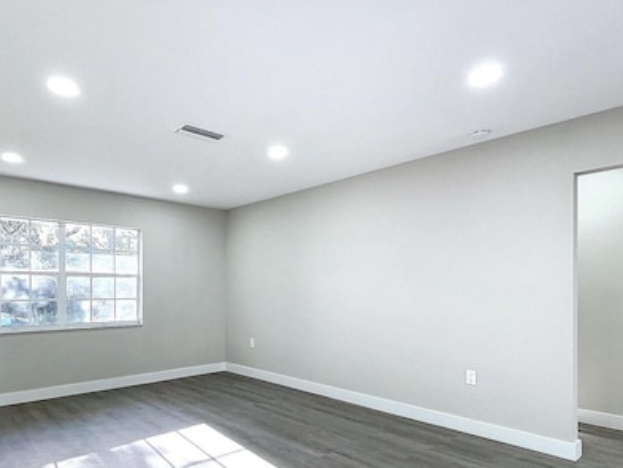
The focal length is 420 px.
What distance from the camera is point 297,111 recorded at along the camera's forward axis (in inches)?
124

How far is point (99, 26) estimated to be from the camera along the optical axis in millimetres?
2096

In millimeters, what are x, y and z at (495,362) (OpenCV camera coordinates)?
(1567, 1122, 3556)

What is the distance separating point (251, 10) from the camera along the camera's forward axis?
2.02 metres

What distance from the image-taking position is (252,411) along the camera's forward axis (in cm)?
417

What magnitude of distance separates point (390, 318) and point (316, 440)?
1533 millimetres

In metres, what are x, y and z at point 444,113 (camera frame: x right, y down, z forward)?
(0.96, -0.85, 3.23)

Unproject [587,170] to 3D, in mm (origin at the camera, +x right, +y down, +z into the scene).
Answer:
(2030, -438, 3291)

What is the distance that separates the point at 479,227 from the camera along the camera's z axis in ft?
12.5

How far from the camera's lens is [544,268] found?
134 inches

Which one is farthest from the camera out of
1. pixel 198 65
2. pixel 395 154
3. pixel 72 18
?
pixel 395 154

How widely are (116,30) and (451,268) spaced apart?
10.5 ft

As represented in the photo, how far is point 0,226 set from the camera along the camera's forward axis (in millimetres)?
4595

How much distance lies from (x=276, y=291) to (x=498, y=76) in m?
3.84

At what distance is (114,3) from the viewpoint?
195 cm

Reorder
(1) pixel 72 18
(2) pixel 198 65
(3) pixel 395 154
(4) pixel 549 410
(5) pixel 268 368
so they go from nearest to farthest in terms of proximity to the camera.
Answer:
(1) pixel 72 18, (2) pixel 198 65, (4) pixel 549 410, (3) pixel 395 154, (5) pixel 268 368

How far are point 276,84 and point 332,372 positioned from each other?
3.39m

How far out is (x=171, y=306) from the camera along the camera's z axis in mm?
5869

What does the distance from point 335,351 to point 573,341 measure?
2464 mm

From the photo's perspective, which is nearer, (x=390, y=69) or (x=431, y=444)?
(x=390, y=69)

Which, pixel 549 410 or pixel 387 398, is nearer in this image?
pixel 549 410

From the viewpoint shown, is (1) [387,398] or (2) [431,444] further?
(1) [387,398]

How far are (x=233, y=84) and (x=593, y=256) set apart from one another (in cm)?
371
